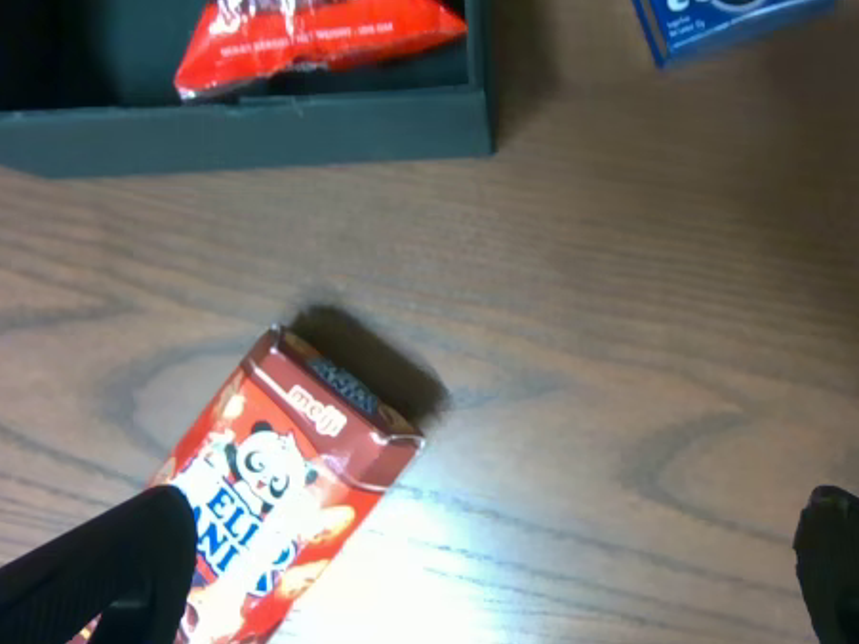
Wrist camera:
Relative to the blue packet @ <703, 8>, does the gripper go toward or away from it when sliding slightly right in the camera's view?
Toward.
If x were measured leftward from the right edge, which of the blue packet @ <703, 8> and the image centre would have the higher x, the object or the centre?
The centre.
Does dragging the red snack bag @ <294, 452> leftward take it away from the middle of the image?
Yes.
